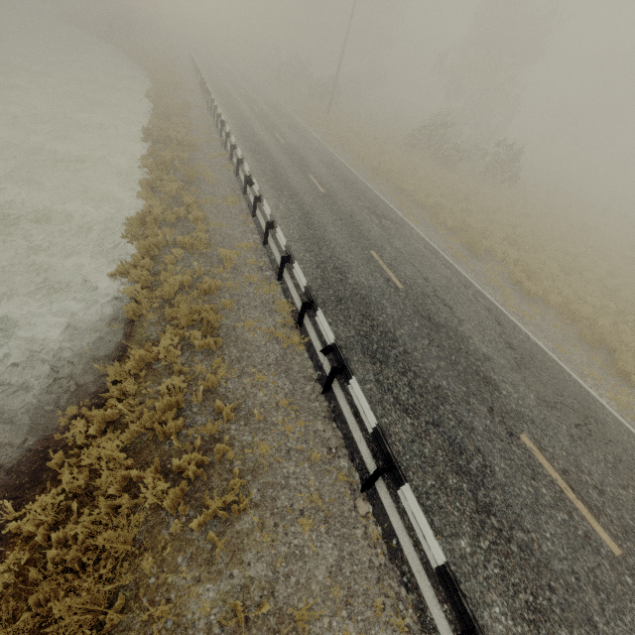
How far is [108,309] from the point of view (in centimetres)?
771

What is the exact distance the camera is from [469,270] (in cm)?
1309

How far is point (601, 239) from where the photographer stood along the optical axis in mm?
20031

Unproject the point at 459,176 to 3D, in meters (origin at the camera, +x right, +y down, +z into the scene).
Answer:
(11.12, -11.04, 24.80)

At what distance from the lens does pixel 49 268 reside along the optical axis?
8.51 metres

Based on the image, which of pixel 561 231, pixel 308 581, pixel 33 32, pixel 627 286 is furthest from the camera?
pixel 33 32

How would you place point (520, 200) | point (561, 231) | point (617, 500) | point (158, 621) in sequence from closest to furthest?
point (158, 621)
point (617, 500)
point (561, 231)
point (520, 200)

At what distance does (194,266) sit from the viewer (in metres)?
9.16

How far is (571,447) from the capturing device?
6.95 metres

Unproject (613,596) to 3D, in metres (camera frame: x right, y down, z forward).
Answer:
(4.59, 4.33, 4.93)

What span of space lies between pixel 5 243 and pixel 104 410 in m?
7.04

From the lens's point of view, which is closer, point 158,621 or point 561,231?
point 158,621

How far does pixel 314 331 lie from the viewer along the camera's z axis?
8008mm

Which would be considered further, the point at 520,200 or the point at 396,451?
the point at 520,200

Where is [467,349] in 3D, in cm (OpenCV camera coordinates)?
(411, 88, 868)

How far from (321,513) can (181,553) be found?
209 cm

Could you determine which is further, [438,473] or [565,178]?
[565,178]

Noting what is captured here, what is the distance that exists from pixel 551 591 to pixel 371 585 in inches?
109

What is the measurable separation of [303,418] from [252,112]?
26.0m

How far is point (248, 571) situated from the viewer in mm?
4387
